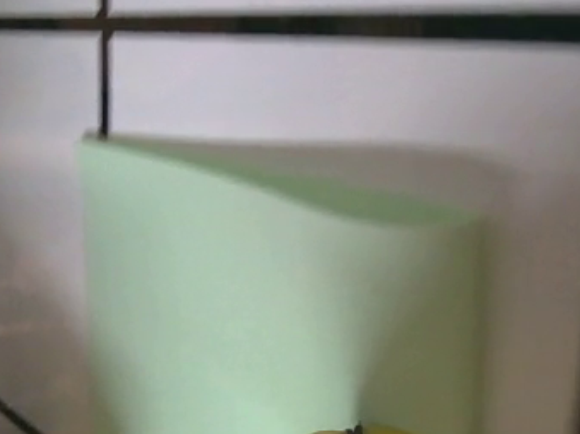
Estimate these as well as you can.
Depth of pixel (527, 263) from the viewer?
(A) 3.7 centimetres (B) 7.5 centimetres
(B)
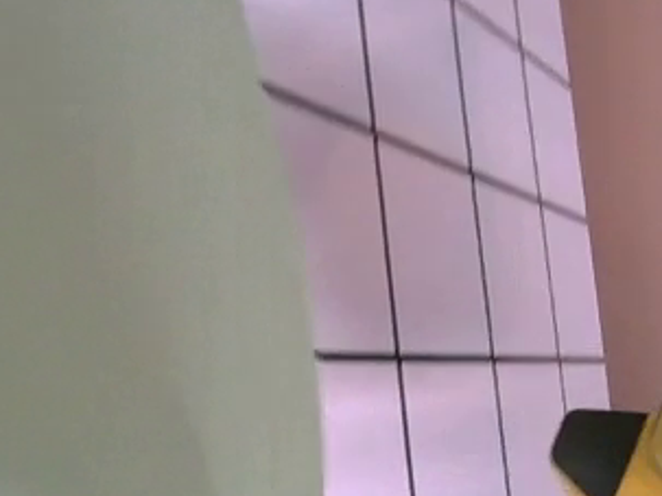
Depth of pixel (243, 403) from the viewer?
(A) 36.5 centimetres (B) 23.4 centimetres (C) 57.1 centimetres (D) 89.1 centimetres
(B)
